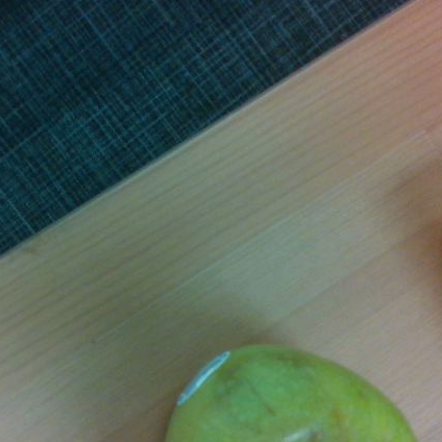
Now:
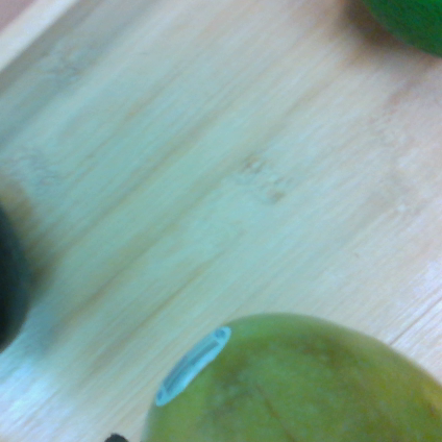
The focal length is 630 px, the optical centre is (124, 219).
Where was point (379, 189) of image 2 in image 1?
out of view
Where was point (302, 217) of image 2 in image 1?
out of view
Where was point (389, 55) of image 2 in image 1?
out of view
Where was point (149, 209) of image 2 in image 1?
out of view
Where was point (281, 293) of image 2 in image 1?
out of view
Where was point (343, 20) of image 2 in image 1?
out of view
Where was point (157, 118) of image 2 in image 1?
out of view
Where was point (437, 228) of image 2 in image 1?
out of view
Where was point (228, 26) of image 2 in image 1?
out of view
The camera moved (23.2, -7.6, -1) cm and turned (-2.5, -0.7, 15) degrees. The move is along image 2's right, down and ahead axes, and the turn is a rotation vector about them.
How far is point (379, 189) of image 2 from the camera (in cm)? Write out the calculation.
Same point in image 1: out of view, so can't triangulate
Depth by eye ≈ 22.8 cm
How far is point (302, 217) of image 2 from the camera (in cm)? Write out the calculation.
Same point in image 1: out of view, so can't triangulate
Depth by eye ≈ 22.6 cm
